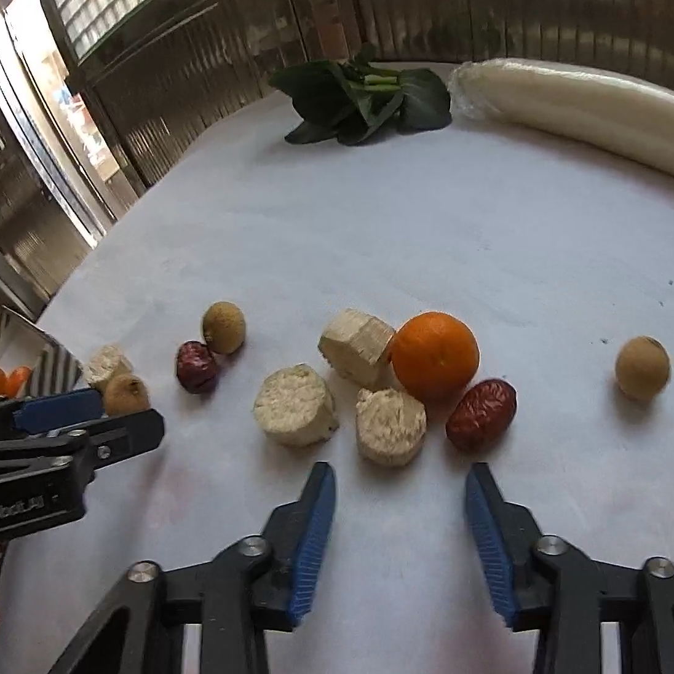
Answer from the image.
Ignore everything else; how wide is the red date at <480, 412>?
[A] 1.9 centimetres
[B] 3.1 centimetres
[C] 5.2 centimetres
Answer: A
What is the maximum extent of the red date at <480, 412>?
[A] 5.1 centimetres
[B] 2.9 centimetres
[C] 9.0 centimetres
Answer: B
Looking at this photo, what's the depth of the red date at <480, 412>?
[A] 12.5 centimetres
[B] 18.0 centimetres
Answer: A
